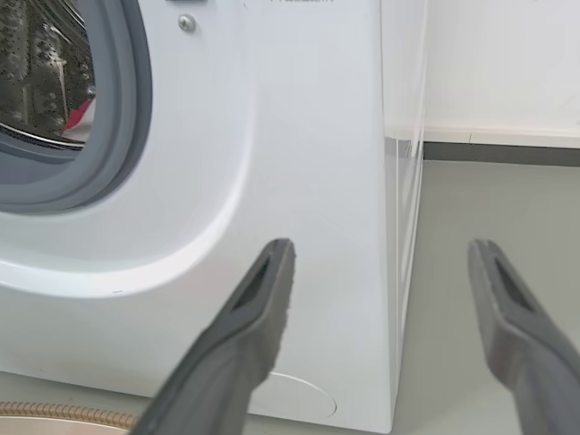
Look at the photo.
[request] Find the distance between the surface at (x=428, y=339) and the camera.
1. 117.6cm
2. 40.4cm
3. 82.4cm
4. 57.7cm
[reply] 4.
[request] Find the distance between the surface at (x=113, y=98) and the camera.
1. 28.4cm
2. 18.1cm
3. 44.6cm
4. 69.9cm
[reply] 1.
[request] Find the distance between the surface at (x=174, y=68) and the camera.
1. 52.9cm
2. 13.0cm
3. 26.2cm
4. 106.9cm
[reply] 3.
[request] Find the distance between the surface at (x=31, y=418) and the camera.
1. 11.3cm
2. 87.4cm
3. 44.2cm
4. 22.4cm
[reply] 3.
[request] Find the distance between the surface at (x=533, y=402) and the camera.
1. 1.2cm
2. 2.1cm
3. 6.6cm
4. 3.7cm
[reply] 3.
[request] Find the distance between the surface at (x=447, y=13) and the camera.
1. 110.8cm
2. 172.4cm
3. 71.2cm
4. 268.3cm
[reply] 3.
